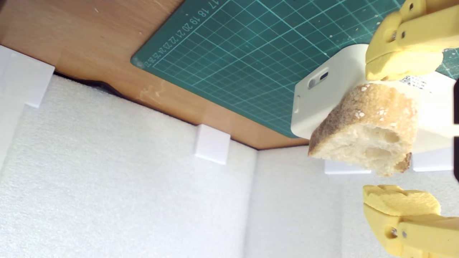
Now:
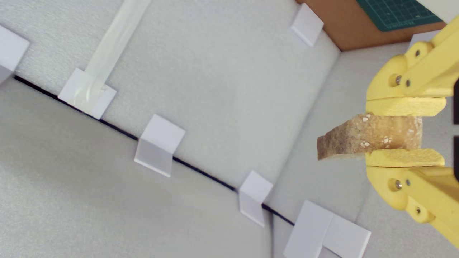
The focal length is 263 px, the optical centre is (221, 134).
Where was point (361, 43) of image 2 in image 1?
[273, 145]
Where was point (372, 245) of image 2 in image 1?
out of view
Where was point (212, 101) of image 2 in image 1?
out of view
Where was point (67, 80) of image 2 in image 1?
out of view
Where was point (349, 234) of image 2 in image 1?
out of view
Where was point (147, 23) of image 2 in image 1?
out of view
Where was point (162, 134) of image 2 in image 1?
out of view
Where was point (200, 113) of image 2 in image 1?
out of view
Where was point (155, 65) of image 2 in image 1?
out of view
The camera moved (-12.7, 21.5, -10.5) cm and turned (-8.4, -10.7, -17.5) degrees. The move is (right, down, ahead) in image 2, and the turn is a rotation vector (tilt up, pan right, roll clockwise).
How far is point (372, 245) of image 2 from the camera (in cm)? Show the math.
Match in image 1: out of view, so can't triangulate
Estimated depth ≈ 46.9 cm
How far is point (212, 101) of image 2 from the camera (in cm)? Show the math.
Match in image 1: out of view, so can't triangulate
Estimated depth ≈ 58.3 cm
